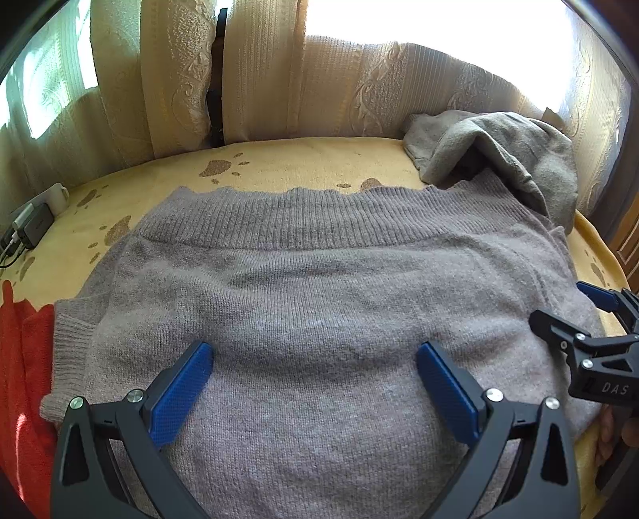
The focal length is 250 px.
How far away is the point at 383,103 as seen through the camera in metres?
0.28

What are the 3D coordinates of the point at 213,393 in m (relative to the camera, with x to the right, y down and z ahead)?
(-0.044, 0.052, 0.091)

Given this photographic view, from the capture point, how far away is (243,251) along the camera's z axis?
0.497 feet

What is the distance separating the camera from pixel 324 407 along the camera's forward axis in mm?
90

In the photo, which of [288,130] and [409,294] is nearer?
[409,294]

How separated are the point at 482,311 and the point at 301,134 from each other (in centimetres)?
30.8

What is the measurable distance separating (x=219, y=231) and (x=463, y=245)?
0.570 feet

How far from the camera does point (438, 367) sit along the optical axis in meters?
0.08

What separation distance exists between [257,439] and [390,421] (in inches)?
2.13

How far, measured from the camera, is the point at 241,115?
0.26 metres

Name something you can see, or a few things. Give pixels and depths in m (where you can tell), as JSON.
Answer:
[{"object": "red cloth", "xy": [20, 359]}, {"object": "curtains", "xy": [259, 80], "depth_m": 0.224}, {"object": "grey knitted sweater", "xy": [320, 303], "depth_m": 0.122}]

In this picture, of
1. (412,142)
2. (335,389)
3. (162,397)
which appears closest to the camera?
(162,397)

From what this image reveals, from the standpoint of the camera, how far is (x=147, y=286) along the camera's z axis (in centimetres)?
12.4

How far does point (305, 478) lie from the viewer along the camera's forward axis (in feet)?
0.23

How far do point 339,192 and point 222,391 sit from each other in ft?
0.61

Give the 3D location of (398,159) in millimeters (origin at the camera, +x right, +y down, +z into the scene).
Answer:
(105, -142, 272)

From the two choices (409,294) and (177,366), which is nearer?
(177,366)

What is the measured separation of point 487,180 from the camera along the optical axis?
0.663ft
